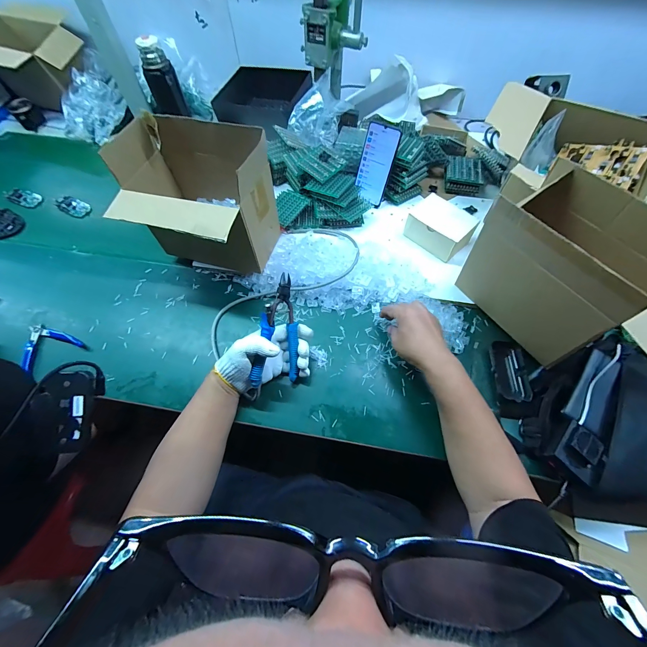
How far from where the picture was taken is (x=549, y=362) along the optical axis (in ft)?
1.673

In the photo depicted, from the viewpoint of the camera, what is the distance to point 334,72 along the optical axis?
0.733 meters

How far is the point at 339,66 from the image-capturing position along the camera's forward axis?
72.6 centimetres

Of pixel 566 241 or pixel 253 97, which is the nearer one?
pixel 566 241

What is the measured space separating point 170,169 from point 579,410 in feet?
2.811

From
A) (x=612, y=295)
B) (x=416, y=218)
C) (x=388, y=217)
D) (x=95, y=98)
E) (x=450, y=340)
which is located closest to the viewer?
(x=612, y=295)

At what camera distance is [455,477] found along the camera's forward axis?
0.452m

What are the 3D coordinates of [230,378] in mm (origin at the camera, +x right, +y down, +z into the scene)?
(-148, 87, 485)

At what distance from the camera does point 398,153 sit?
670 mm

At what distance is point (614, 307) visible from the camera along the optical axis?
0.376m

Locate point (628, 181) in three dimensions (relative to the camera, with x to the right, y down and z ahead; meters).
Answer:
(0.541, -0.253, 0.540)

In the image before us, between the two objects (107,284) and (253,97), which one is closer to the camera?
(107,284)

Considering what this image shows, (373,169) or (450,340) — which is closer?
(450,340)

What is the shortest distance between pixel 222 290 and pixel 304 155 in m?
0.368

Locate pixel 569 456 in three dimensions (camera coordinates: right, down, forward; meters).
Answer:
(0.367, 0.198, 0.453)

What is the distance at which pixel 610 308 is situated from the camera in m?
0.380

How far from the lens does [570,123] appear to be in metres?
0.637

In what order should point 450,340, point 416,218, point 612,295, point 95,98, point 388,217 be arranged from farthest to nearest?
point 95,98 → point 388,217 → point 416,218 → point 450,340 → point 612,295

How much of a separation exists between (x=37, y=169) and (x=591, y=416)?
152.4 cm

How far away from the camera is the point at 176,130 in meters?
0.539

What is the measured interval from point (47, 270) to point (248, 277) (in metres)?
0.445

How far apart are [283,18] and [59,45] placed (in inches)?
23.75

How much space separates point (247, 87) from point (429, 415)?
1.028 metres
